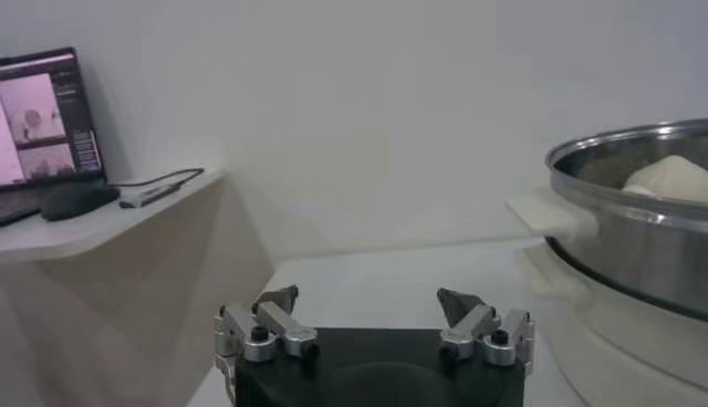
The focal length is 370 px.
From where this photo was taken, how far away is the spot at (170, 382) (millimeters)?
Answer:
It's roughly 903 mm from the lens.
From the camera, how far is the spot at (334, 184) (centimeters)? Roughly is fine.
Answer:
Around 70 cm.
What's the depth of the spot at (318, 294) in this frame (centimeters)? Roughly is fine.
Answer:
The camera is 60 cm from the spot at (318, 294).
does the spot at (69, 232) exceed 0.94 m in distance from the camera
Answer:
nope
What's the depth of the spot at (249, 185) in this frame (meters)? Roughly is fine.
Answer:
The spot at (249, 185) sits about 0.73 m away.
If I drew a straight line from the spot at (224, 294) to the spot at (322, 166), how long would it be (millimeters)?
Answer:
Straight line: 374 mm.
